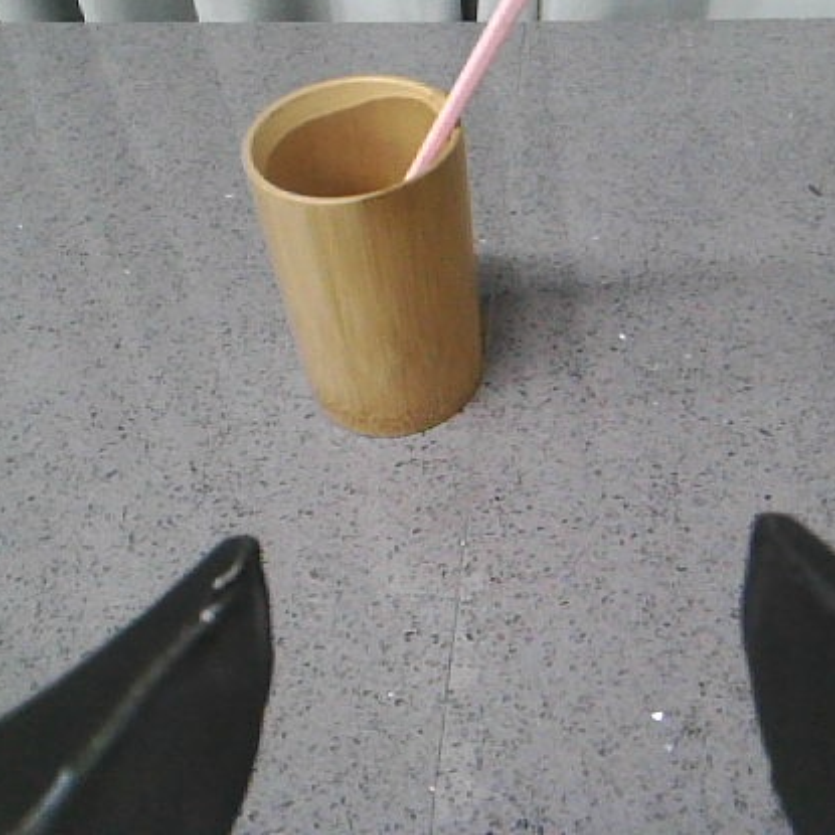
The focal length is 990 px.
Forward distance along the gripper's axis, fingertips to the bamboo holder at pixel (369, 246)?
Approx. 237 millimeters.
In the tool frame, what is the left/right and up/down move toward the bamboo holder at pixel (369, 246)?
Left by 50 millimeters; down by 24 millimeters.
